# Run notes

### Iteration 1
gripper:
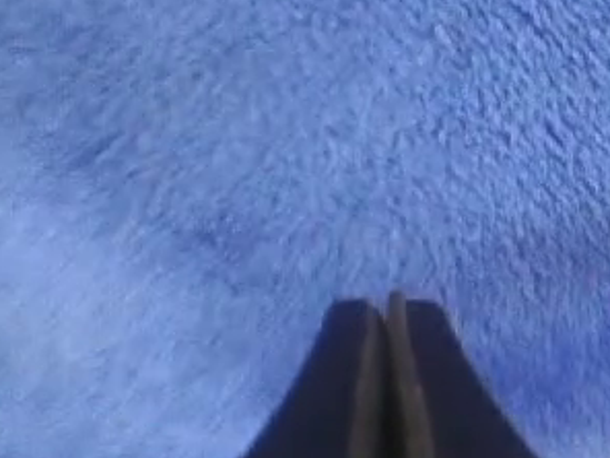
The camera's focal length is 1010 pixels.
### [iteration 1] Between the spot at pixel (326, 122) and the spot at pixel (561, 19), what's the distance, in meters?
0.033 m.


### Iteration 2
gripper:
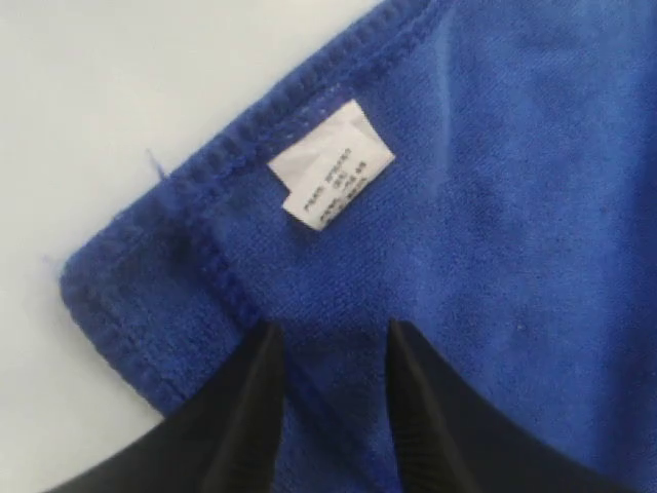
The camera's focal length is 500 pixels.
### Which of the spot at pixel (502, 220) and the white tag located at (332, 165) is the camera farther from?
The spot at pixel (502, 220).

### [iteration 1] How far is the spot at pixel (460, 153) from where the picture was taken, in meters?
0.132 m.

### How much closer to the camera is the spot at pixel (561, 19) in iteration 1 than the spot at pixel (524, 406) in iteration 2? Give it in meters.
0.032 m.

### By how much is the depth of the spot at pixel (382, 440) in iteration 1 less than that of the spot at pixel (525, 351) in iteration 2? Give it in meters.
0.061 m.

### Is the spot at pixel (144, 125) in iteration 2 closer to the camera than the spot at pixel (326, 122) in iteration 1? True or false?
True.

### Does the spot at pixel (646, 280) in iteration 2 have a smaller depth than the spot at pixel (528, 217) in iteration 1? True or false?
False.

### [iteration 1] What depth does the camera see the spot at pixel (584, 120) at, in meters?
0.130 m.

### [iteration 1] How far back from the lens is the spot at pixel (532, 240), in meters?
0.138 m.

